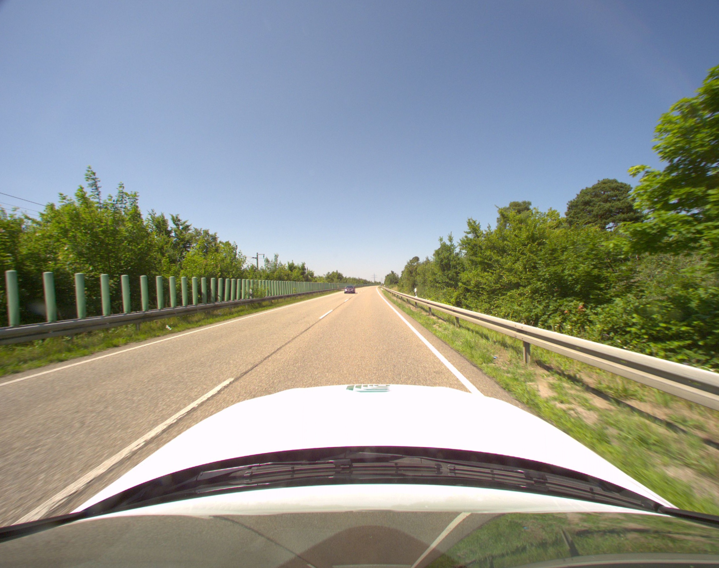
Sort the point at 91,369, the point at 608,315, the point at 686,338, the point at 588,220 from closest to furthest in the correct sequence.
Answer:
1. the point at 91,369
2. the point at 686,338
3. the point at 608,315
4. the point at 588,220

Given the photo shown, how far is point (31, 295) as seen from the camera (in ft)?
26.5

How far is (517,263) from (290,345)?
389 inches

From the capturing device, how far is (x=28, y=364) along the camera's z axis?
17.3ft

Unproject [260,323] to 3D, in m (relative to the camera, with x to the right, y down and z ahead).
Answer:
(-4.21, 1.65, 10.87)

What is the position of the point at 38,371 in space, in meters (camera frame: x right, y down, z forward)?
(-6.08, 1.64, 5.02)

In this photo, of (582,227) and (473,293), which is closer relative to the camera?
(582,227)

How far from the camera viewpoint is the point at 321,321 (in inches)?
441

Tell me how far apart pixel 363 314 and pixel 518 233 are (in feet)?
25.7

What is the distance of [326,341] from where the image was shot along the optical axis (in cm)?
723

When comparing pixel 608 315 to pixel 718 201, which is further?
pixel 608 315

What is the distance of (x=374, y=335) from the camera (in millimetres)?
7962

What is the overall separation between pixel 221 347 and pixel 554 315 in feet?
32.3

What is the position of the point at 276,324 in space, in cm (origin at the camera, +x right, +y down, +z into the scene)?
(-348, 163, 1066)

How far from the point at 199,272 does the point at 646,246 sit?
66.0 feet

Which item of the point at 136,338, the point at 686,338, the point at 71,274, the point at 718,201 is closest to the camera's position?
the point at 718,201

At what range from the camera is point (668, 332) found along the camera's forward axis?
569 cm

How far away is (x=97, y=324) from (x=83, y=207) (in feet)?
22.4

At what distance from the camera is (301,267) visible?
51.7m

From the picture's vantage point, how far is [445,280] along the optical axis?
2095 centimetres

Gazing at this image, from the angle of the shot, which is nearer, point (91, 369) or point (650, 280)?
point (91, 369)

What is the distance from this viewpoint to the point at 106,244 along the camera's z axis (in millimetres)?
11453

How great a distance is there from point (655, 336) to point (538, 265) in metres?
3.98
